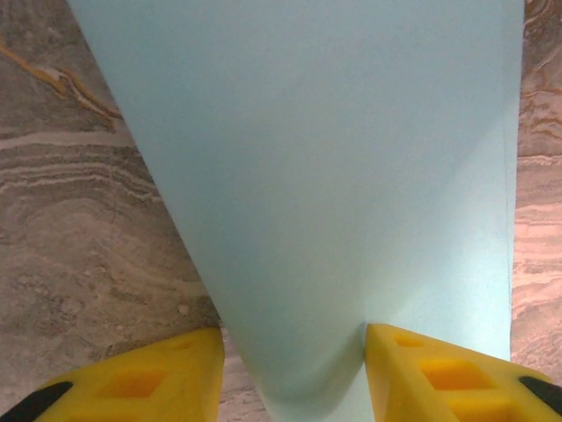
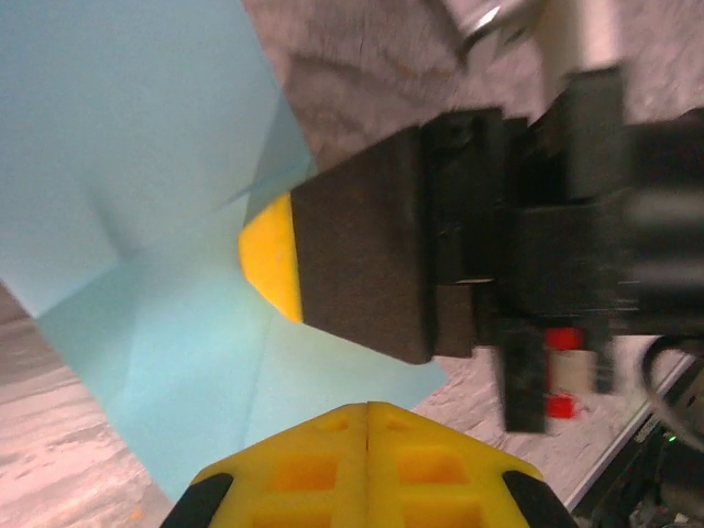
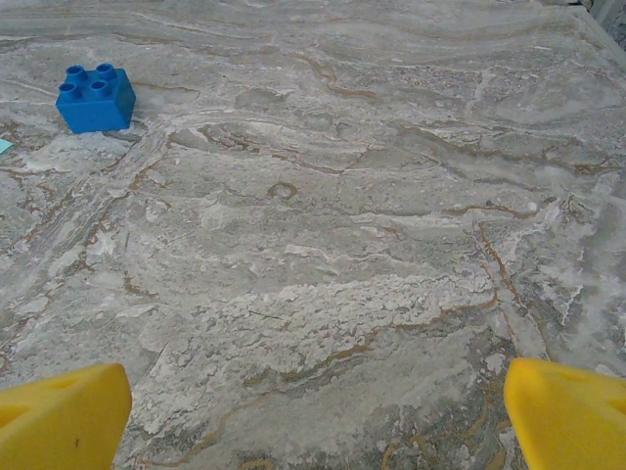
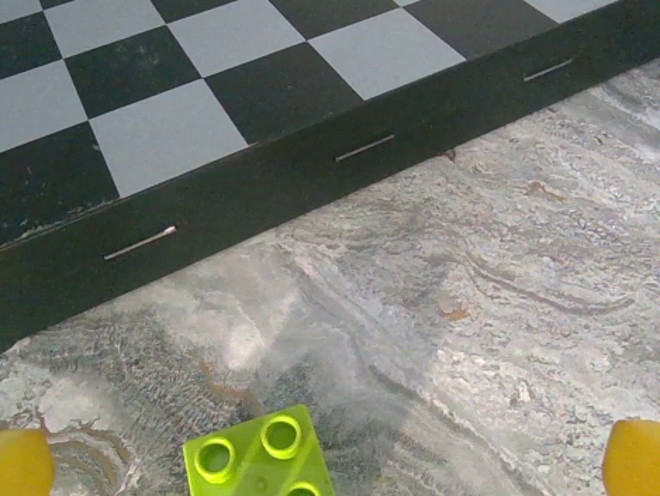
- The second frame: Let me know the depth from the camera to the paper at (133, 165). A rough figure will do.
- 13 cm
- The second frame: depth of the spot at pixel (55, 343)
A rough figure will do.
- 12 cm
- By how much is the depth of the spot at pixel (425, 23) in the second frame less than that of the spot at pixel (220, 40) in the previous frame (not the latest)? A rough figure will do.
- 10 cm
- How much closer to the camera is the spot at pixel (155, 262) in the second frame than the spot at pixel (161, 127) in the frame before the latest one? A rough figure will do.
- 9 cm
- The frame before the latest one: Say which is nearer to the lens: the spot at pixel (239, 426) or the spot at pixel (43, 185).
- the spot at pixel (239, 426)
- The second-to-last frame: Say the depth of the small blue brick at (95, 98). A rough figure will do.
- 21 cm
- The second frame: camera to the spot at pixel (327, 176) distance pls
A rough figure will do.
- 11 cm
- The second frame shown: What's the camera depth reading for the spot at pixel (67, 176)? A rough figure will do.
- 12 cm
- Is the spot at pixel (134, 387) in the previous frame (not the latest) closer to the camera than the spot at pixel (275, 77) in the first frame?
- no
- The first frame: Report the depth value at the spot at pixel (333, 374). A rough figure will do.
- 10 cm
